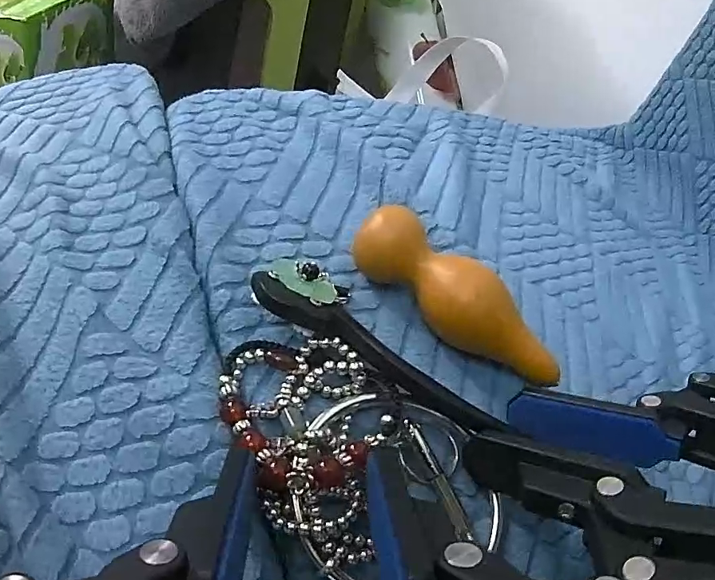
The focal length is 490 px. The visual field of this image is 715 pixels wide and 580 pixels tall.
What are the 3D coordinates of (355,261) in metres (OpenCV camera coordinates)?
(-0.001, -0.010, 0.173)

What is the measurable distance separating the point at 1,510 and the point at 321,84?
603 mm

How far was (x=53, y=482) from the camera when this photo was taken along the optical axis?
0.337 ft

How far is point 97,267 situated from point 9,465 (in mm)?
72

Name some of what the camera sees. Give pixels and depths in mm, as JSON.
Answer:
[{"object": "blue quilted cover", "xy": [36, 305], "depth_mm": 132}, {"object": "black hair stick", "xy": [371, 353], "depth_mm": 143}, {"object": "orange gourd", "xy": [455, 305], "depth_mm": 156}, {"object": "green carton", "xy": [45, 25], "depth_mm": 425}, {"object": "green flower", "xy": [304, 282], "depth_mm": 144}]

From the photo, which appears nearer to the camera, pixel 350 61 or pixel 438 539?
pixel 438 539

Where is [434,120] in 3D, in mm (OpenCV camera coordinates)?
(46, -100, 274)

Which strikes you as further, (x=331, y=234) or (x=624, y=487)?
(x=331, y=234)

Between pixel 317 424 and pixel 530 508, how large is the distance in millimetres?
62

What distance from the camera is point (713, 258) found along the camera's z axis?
304mm

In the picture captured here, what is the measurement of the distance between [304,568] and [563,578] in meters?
0.08

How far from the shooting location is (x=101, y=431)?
0.12m

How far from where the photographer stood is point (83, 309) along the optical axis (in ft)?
0.44

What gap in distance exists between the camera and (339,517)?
0.377 feet

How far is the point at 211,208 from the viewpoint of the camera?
0.17m

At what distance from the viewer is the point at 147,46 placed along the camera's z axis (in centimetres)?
48.6

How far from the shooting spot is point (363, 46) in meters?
0.66

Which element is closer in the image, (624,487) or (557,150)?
(624,487)
